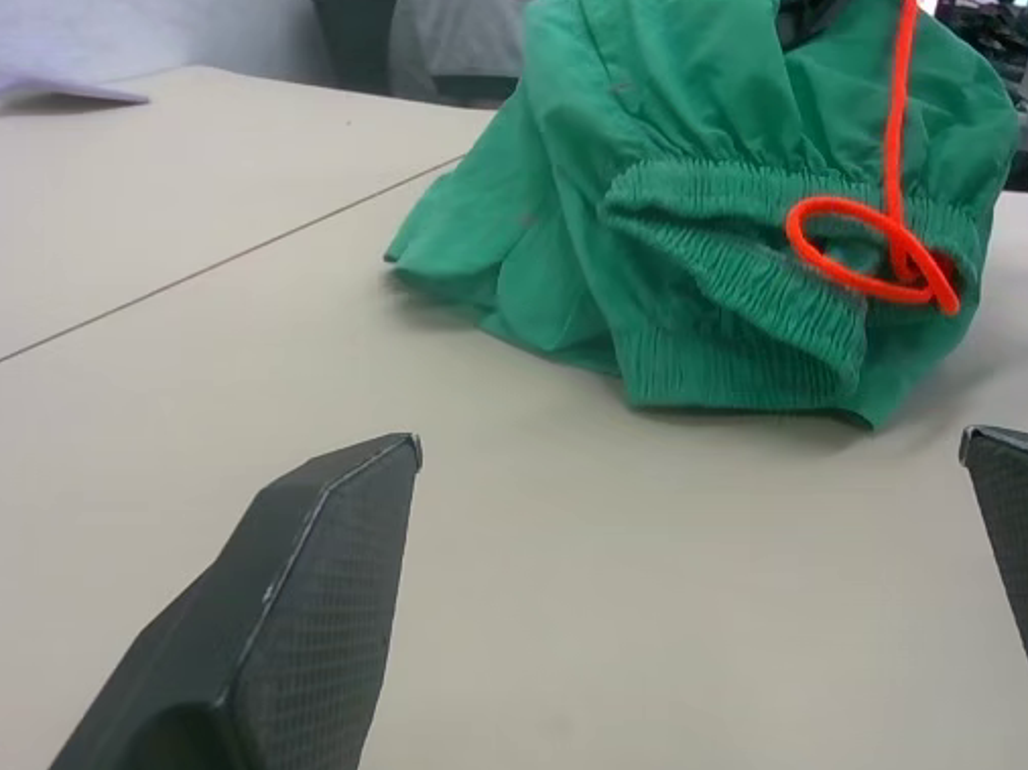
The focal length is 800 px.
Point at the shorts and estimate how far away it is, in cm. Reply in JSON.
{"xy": [726, 212], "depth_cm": 28.0}
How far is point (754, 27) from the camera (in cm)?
30.8
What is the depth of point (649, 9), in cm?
33.3
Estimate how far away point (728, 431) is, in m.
0.271
